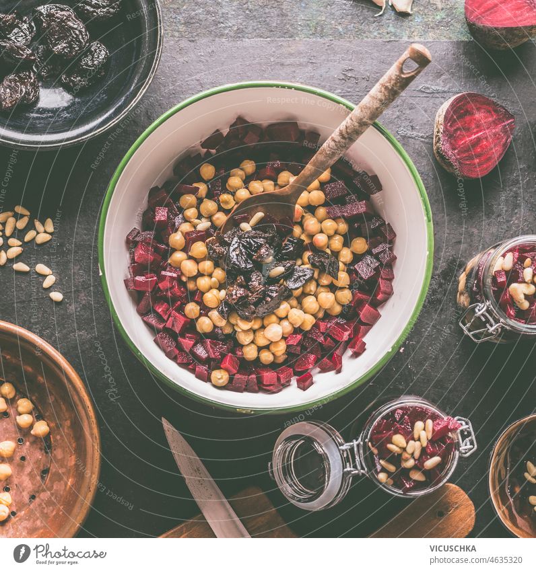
Give the depth of the white bowl with green rim seen at <260, 111> relative to the camera. Give it in centimetres. Spell it out.
=> fifty-five centimetres
How much is the width of the prune seen at <62, 30>, in centimetres? Spell it out.
=> three centimetres
Out of the wooden cooking spoon and the kitchen knife, which is closer in?
=> the wooden cooking spoon
How far apart are the prune seen at <62, 30> and the wooden cooking spoon seen at <337, 140> in real space, point to point, in centimetres? Spell it out.
=> twenty-one centimetres
Do you know how wide the white bowl with green rim seen at <260, 111> is, in centimetres? Spell it out.
=> twenty-two centimetres
Please tell me how long the jar filled with beetroot salad seen at <372, 452> is. Give it in centimetres. Spell it out.
=> fourteen centimetres
Quick check: how far is the jar filled with beetroot salad seen at <372, 452> from the kitchen knife seen at <203, 487>, in centimetres? Spell it out.
=> thirteen centimetres
How far off is the prune seen at <62, 30> from whoever took this picture, in centimetres? Spell it out.
=> fifty-six centimetres
